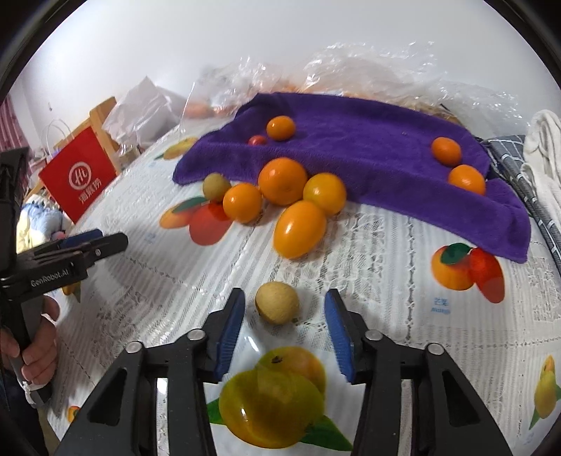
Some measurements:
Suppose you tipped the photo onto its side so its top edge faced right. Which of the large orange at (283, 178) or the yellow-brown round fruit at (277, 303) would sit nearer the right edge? the large orange
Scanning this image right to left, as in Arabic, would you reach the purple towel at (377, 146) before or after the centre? before
